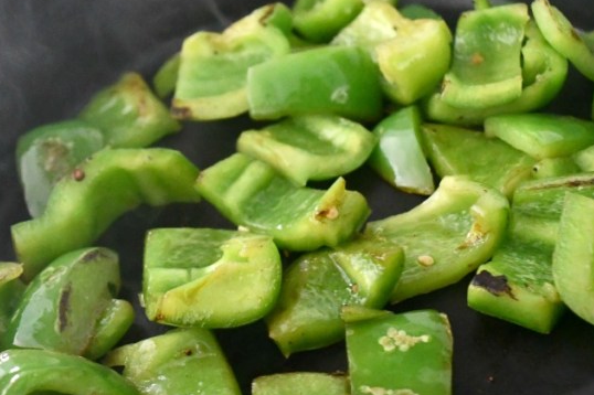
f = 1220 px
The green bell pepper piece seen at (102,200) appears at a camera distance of 0.310 m.
